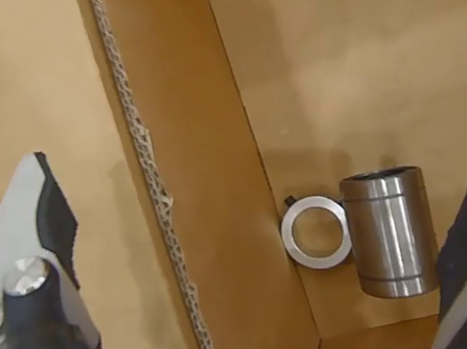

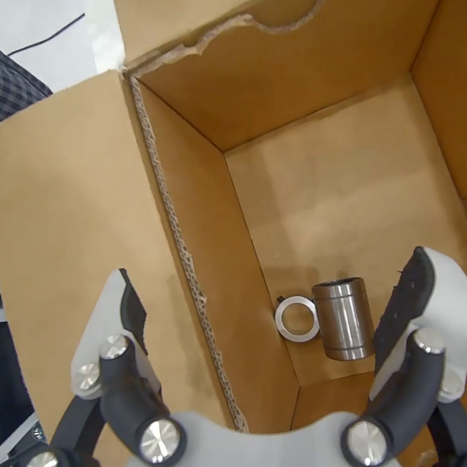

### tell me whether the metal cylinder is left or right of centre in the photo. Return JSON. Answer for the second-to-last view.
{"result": "right"}

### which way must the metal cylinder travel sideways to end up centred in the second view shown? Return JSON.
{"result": "left"}

